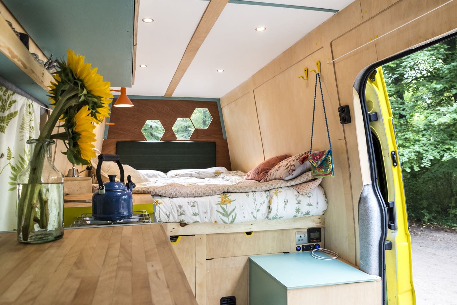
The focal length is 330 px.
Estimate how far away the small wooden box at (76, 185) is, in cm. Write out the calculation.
Opposite edges: (63, 186), (92, 185)
True span ≈ 19.6 cm
Apparent span = √((92 − 63)² + (186 − 185)²) = 29 px
Distance from the camera = focal length × true span / apparent span = 330 × 19.6 / 29 = 223.0 cm
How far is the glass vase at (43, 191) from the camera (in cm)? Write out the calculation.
Opposite edges: (40, 139), (40, 243)
True span ≈ 26.7 cm
Apparent span = 243 − 139 = 104 px
Distance from the camera = focal length × true span / apparent span = 330 × 26.7 / 104 = 84.7 cm
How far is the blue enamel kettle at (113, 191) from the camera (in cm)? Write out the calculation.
Opposite edges: (116, 154), (111, 221)
True span ≈ 28.6 cm
Apparent span = √((116 − 111)² + (221 − 154)²) = 67 px
Distance from the camera = focal length × true span / apparent span = 330 × 28.6 / 67 = 140.9 cm
